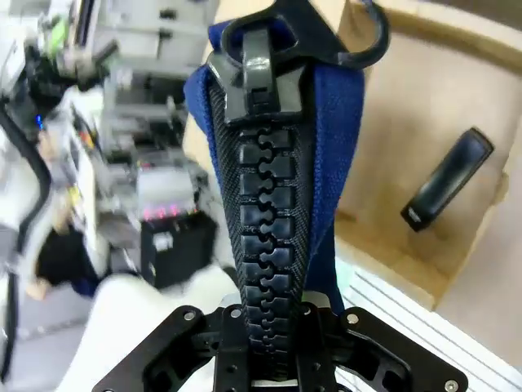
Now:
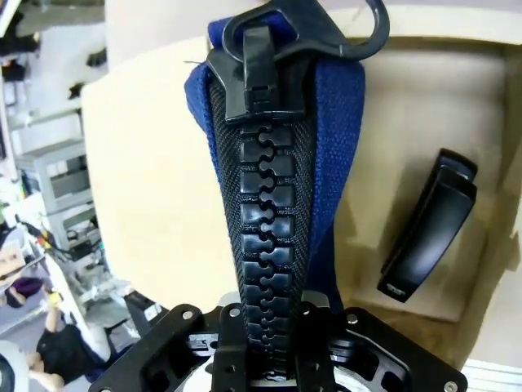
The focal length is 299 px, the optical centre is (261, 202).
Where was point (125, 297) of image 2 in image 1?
[142, 222]
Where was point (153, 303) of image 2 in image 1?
[165, 230]
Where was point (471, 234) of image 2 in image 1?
[479, 199]
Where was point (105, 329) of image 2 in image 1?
[109, 245]
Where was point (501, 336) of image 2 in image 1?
[481, 308]
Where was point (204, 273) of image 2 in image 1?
hidden
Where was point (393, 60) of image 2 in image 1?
[458, 60]
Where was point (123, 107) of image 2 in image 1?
hidden
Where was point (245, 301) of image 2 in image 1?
on the gripper
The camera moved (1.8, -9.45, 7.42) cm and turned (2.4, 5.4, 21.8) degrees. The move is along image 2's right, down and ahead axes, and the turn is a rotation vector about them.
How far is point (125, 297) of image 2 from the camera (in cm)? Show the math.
Same point in image 1: (142, 222)
Lens distortion: too large to triangulate
Depth by eye ~ 168.1 cm
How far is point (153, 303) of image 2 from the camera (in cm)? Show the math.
Same point in image 1: (165, 230)
Lens distortion: too large to triangulate
Depth by eye ~ 163.6 cm
